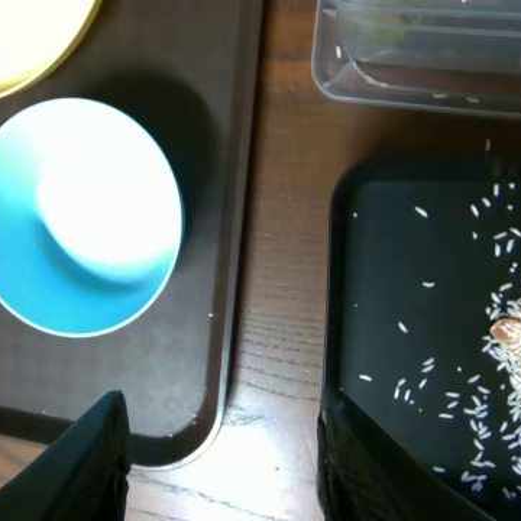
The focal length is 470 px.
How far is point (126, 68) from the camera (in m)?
0.27
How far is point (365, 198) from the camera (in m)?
0.25
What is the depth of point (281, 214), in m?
0.26
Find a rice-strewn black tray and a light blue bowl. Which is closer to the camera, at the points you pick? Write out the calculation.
Rice-strewn black tray: pixel (400, 251), depth ≈ 24.5 cm
Light blue bowl: pixel (75, 207), depth ≈ 28.2 cm
Comparison: 24.5 < 28.2
Closer: rice-strewn black tray
